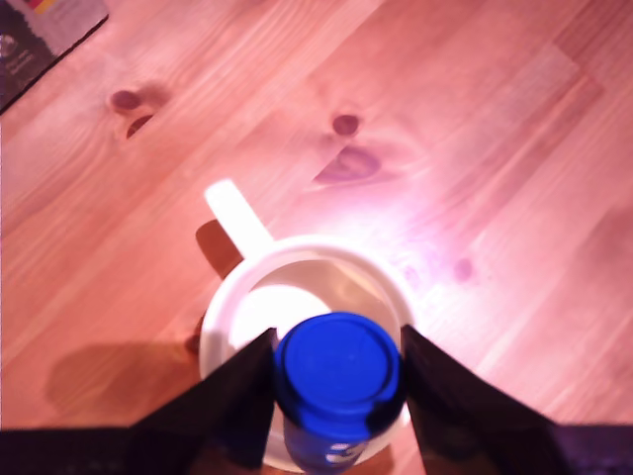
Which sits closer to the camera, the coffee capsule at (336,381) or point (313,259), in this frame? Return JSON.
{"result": "coffee capsule at (336,381)"}
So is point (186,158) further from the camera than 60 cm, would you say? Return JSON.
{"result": false}
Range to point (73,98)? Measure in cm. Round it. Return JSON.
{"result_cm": 27}
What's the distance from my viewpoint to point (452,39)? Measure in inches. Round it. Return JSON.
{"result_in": 11}
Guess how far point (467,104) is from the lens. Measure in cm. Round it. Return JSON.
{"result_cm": 28}
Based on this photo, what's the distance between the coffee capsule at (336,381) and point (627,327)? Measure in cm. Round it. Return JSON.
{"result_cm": 24}
